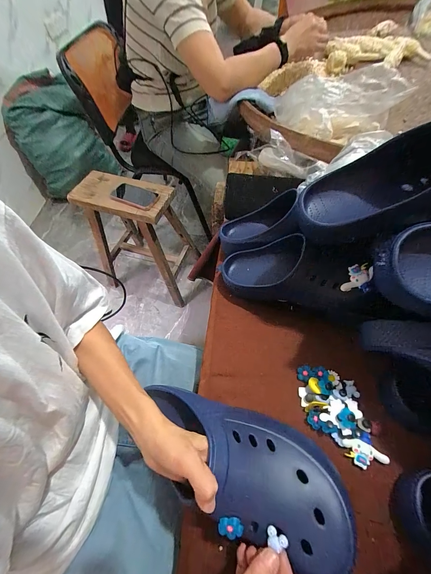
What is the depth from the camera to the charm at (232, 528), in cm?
25.1
